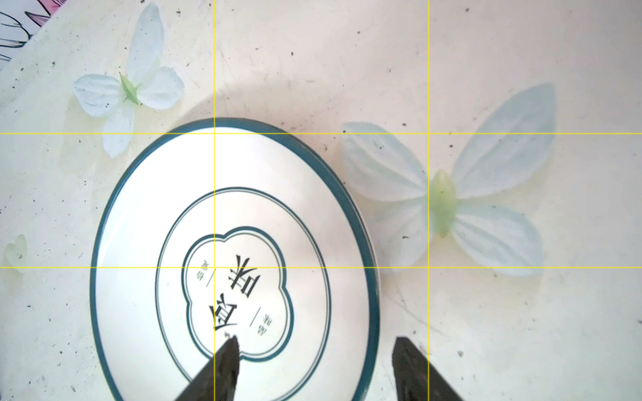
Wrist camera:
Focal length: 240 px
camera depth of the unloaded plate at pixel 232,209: 139 mm
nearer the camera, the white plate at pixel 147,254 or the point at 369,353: The point at 369,353
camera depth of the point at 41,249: 211 mm
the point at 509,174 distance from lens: 121 mm
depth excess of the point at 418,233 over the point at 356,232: 23 mm
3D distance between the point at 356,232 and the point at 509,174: 83 mm
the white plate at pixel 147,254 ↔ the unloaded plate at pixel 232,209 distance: 67 mm
